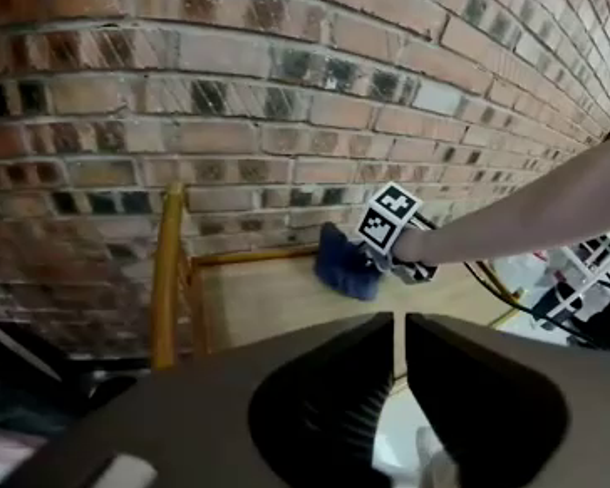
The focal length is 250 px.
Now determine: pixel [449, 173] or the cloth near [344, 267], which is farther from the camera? Pixel [449, 173]
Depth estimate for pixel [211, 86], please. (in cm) 30.7 centimetres
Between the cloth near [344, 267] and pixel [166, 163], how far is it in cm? 34.0 centimetres
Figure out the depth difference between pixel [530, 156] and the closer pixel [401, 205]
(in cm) 23.2 centimetres
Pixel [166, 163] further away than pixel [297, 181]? No
